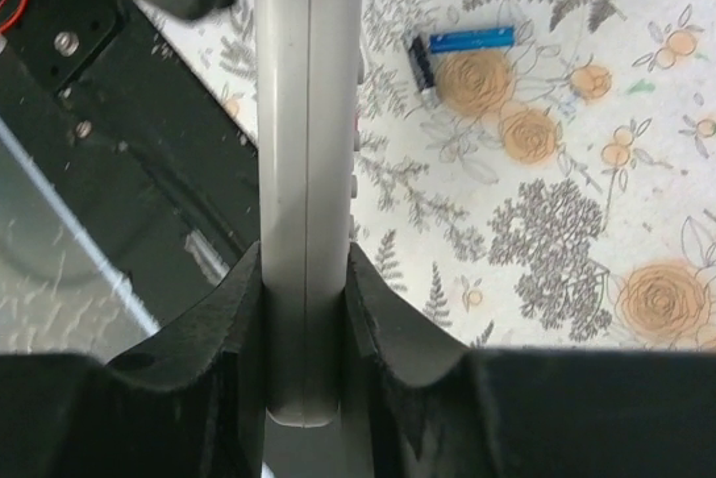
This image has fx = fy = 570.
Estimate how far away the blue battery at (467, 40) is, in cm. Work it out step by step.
Physical size: about 4.2 cm
Edges: (429, 45), (514, 36)
Size in pixels = sqrt((514 - 429)^2 + (45 - 36)^2) = 85 px
Depth = focal length * physical size / size in pixels = 570 * 4.2 / 85 = 28.2 cm
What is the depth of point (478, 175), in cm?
30.2
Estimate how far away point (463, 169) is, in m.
0.304
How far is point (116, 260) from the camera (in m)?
0.357
